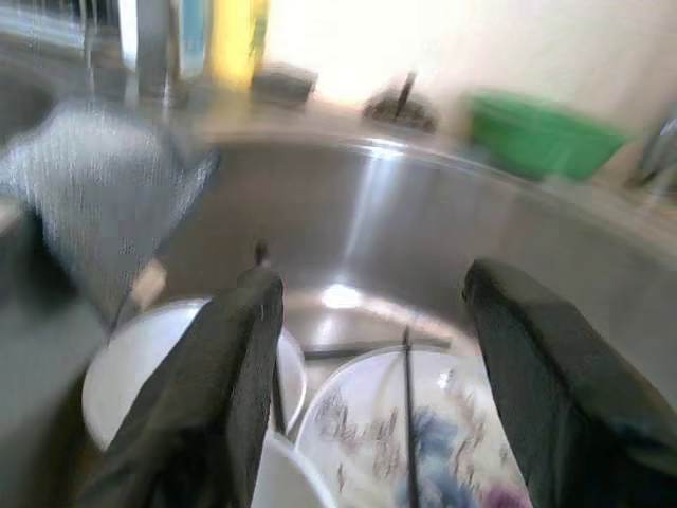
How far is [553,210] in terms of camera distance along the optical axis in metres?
0.34

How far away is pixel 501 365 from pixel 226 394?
0.164ft

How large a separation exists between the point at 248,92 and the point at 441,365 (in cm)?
30.4

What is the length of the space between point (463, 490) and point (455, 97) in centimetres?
35.9

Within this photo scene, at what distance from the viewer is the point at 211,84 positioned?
0.39 m

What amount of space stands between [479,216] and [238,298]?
31.8cm

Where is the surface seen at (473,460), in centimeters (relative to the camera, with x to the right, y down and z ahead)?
(9.4, 14.6, 29.1)

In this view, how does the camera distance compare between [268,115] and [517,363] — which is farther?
[268,115]

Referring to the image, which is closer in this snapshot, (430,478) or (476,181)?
(430,478)

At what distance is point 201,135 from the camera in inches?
11.73

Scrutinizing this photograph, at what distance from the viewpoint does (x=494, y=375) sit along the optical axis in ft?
0.28

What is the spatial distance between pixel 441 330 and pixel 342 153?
0.594ft

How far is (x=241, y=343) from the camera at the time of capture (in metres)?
0.07

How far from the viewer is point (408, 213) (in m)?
0.38

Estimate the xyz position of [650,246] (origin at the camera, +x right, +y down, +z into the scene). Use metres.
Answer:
(0.217, -0.001, 0.293)

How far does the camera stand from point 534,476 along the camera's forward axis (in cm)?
6.8

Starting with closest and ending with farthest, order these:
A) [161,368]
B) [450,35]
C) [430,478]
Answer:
1. [161,368]
2. [430,478]
3. [450,35]

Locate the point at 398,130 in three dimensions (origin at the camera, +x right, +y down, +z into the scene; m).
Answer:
(0.058, -0.109, 0.399)

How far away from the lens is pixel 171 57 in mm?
371

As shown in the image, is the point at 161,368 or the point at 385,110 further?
the point at 385,110

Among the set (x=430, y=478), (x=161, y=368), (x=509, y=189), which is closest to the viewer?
(x=161, y=368)

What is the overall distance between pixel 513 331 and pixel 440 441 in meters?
0.26

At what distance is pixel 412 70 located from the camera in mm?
435
